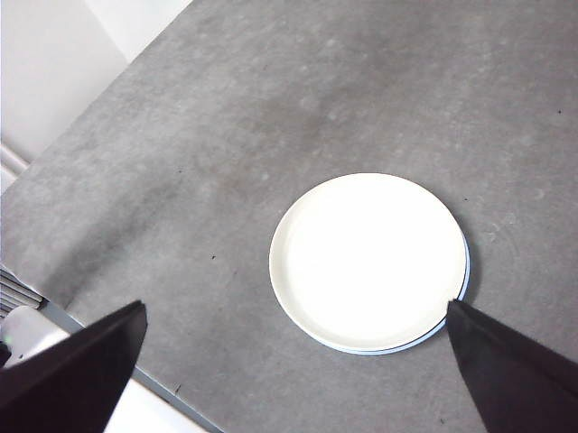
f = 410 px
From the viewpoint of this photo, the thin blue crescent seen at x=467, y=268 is 16in away.
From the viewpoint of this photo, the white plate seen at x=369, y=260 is 18in away.
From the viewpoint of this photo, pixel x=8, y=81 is 48in away.
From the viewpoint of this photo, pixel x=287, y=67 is 27in away.
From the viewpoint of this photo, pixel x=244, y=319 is 18in away.
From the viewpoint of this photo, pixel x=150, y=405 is 17in away.
